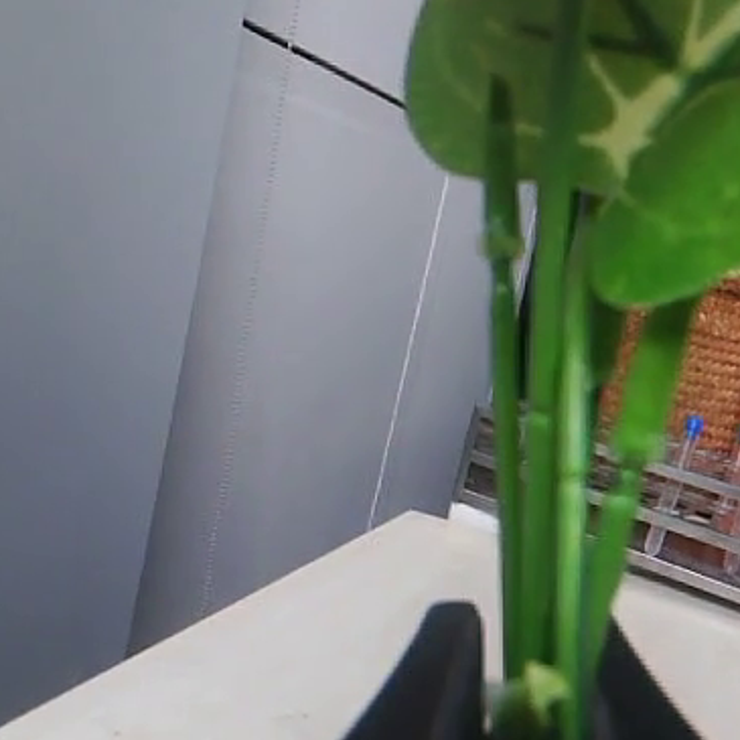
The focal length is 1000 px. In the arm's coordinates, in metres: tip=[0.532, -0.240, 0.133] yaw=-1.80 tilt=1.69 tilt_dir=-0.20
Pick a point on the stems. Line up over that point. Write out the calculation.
Stems: at (542, 584)
Going straight down, the gripper lands: below the picture
Error right in the picture ≈ -0.003 m
Error up in the picture ≈ -0.017 m (as if seen from straight overhead; perspective puts the point's pixel above the landing spot)
Picture right, in the arm's axes = (cos(yaw), sin(yaw)) = (cos(-1.80), sin(-1.80)) = (-0.227, -0.974)
Picture up, in the arm's axes = (-sin(yaw), cos(yaw)) = (0.974, -0.227)
Move = error right × picture right + error up × picture up = -0.003 × (-0.227, -0.974) + (-0.017) × (0.974, -0.227) = (-0.016, 0.007) m
New position = tip + move = (0.532, -0.240) + (-0.016, 0.007) = (0.516, -0.233) m
Distance to move = √((-0.016)² + 0.007²) = 0.017 m
Lined up already (within 0.02 m)? 0.017 < 0.02, so yes
